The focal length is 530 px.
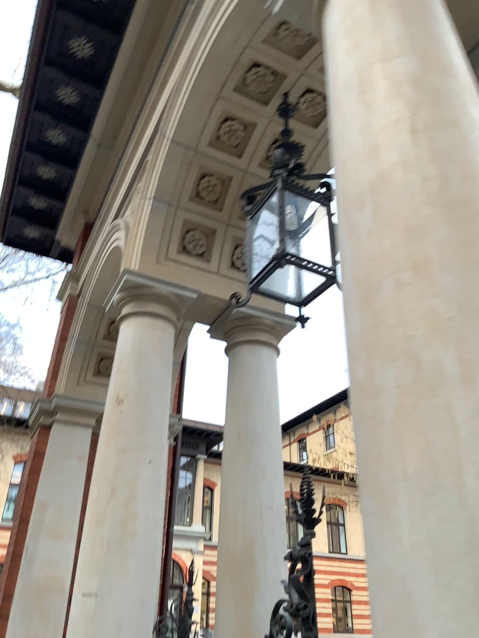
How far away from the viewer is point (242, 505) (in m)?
2.87

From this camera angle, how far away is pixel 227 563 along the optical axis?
2.78m

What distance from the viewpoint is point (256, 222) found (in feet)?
8.91

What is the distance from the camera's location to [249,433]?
10.1 feet

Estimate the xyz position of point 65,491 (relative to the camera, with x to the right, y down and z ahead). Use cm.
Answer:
(-148, 152, 452)

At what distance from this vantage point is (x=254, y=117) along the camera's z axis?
131 inches

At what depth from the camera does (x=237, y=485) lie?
2932mm

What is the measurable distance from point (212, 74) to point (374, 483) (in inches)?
112

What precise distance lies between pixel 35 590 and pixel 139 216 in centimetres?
302

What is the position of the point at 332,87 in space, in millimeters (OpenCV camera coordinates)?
(257, -622, 1464)

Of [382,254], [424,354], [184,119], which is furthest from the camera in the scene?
[184,119]

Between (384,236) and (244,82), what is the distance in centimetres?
250

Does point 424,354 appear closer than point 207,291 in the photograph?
Yes

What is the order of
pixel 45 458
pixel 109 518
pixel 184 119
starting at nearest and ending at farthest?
1. pixel 109 518
2. pixel 184 119
3. pixel 45 458

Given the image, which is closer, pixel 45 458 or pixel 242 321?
pixel 242 321

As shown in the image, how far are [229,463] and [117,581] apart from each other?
2.86ft

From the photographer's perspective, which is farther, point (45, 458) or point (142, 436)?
point (45, 458)

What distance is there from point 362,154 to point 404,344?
19.2 inches

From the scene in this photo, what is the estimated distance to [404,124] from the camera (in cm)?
111

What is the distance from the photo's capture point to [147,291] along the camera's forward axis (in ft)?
10.6

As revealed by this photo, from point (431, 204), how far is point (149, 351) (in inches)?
88.4

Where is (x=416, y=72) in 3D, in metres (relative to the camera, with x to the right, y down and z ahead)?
(0.40, -0.54, 1.18)

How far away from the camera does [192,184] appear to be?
11.4 feet
